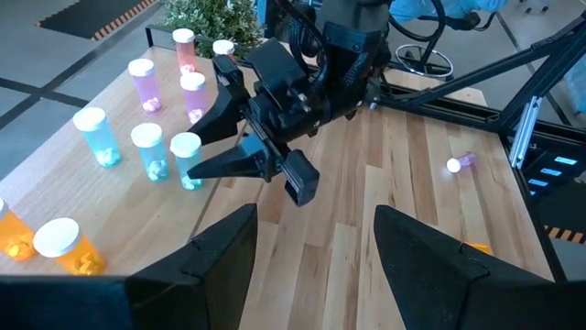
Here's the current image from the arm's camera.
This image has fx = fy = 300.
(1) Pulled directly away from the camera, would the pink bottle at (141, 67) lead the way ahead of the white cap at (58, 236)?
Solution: Yes.
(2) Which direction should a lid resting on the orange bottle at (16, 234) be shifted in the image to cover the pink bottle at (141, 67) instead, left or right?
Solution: Right.
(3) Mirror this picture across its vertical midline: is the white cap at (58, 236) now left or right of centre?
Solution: Right.
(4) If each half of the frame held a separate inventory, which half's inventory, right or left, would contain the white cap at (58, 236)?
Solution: Left.
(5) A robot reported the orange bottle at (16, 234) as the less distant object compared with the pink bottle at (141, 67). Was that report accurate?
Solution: Yes.
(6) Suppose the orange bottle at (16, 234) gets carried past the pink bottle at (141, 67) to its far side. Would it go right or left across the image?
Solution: Right.
